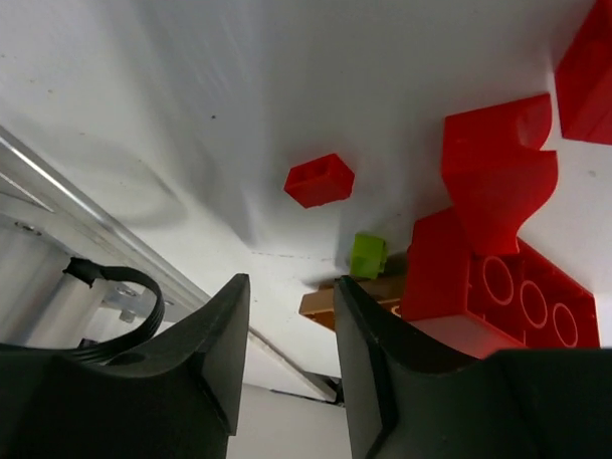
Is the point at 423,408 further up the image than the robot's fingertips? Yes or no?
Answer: no
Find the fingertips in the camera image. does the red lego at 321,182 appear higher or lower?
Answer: higher
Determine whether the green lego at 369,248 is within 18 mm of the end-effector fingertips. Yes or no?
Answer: no
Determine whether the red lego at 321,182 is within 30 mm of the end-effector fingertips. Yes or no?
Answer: no
